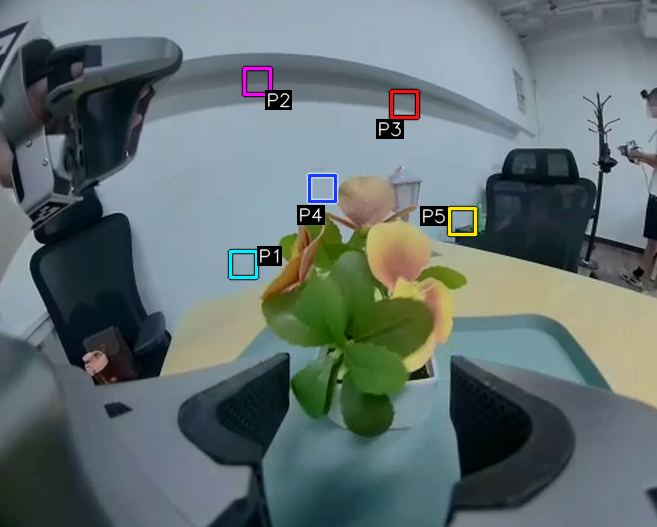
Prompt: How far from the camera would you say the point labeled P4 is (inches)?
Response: approximately 39.2 inches

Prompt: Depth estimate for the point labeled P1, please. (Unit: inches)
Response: approximately 37.4 inches

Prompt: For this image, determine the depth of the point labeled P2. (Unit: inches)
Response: approximately 28.2 inches

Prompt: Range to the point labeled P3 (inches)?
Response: approximately 39.8 inches

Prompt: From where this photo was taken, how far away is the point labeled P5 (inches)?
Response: approximately 61.2 inches

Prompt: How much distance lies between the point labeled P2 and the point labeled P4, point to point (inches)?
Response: approximately 23.4 inches

